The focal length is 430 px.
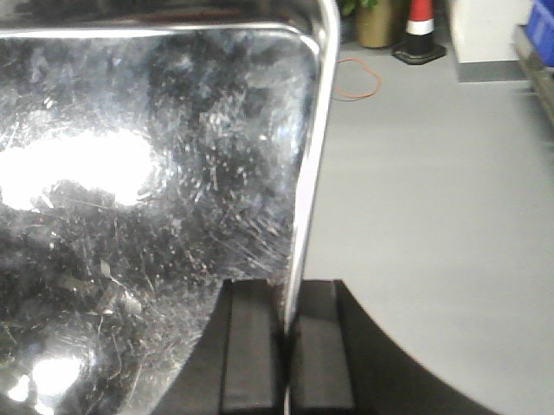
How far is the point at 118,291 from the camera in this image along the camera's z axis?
185 millimetres

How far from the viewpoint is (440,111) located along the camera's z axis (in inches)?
80.87

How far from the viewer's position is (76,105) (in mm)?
197

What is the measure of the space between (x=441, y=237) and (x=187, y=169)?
4.734 ft

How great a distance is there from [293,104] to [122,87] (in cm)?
8.1

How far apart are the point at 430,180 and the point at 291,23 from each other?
164.0 centimetres

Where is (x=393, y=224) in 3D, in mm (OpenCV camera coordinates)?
(424, 113, 1565)

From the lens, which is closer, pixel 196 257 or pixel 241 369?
pixel 241 369

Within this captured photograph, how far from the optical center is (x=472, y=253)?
4.513 feet

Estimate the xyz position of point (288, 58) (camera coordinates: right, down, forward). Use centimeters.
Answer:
(0.5, -5.6, 17.9)

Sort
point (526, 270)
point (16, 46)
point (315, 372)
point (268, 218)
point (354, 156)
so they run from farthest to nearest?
point (354, 156) > point (526, 270) > point (16, 46) > point (268, 218) > point (315, 372)

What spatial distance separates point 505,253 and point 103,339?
148.4 centimetres

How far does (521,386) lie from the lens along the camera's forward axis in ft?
3.589

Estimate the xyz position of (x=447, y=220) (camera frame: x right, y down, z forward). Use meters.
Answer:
(0.596, 0.093, 1.511)

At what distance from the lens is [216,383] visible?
0.081m

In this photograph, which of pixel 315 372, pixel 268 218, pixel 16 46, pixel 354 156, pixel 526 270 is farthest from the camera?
pixel 354 156

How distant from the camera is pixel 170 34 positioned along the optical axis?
200 mm

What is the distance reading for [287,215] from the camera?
161mm

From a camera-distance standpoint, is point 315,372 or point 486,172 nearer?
point 315,372

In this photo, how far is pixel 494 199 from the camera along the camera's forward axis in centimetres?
161.2

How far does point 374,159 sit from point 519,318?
88.8cm

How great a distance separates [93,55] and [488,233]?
1.483 m

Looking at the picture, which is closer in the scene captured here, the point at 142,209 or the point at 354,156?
the point at 142,209
